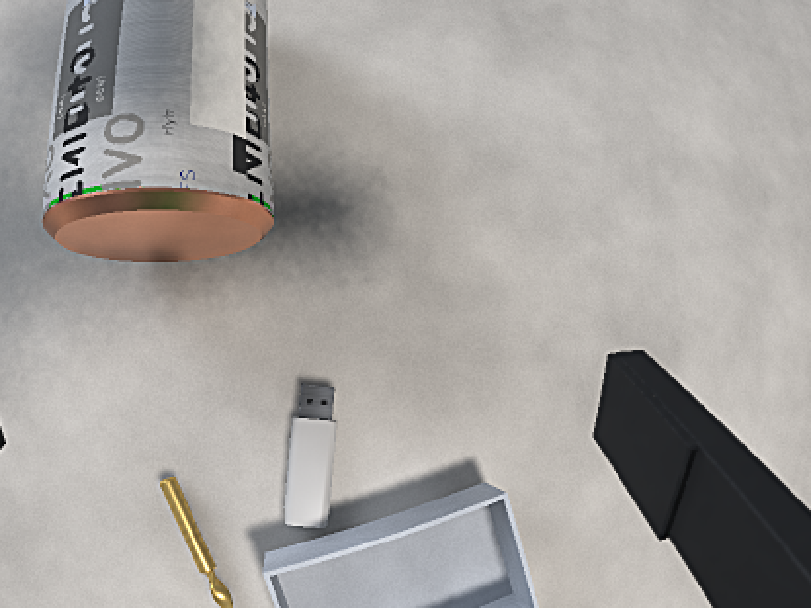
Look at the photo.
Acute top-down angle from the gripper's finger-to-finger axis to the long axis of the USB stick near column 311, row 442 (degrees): 83°
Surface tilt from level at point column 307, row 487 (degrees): 0°
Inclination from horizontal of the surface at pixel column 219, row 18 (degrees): 38°
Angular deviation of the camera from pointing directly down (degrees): 13°
